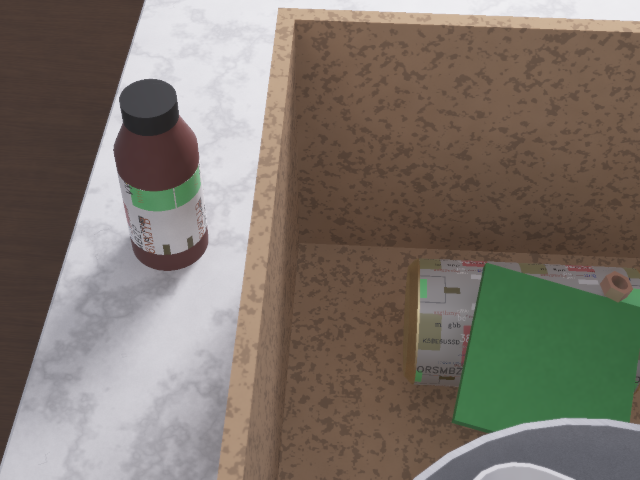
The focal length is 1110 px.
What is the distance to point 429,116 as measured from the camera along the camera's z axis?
57.8 centimetres

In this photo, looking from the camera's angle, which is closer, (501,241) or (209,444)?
(209,444)

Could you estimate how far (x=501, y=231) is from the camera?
2.112 feet

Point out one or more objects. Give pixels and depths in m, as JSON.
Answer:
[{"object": "tile", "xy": [545, 354], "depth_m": 0.528}, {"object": "nut", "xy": [616, 286], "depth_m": 0.551}]

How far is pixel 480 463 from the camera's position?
0.46 m

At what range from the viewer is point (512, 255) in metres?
0.66

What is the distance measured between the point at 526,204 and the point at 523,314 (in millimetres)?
108

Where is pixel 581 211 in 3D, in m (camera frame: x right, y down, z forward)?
(0.147, -0.016, 0.627)

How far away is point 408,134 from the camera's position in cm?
58.9

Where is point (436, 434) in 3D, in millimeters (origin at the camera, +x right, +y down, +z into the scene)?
(61, 101, 578)

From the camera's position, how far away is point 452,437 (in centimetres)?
57.7

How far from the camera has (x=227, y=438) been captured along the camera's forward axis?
38.7cm

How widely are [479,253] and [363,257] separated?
0.07 metres

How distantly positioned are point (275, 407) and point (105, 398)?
12.0 centimetres

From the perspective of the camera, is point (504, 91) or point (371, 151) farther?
point (371, 151)

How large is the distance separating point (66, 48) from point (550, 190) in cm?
144.4

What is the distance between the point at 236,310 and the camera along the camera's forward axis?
0.63 meters

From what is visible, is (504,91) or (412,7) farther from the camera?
(412,7)
